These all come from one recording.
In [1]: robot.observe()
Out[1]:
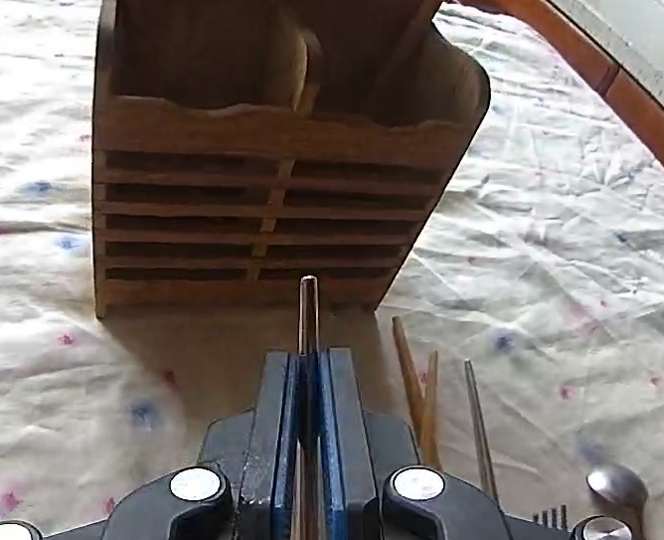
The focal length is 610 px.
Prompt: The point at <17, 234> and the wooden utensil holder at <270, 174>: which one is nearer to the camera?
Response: the wooden utensil holder at <270, 174>

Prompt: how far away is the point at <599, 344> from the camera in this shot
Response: 0.348 m

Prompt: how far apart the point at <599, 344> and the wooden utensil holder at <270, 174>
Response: 0.237 m

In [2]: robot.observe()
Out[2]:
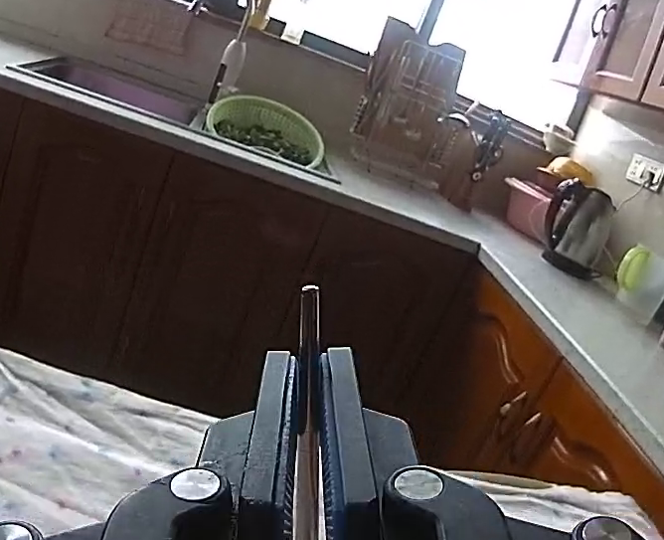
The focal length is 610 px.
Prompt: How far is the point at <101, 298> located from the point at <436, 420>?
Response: 0.803 m

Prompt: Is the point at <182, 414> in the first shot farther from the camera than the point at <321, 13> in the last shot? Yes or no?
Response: no

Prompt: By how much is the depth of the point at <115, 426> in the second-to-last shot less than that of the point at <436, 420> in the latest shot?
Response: 1.091 m

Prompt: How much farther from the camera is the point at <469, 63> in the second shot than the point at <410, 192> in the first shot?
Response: 1.730 m

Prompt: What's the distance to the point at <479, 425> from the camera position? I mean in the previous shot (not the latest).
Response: 0.287 m

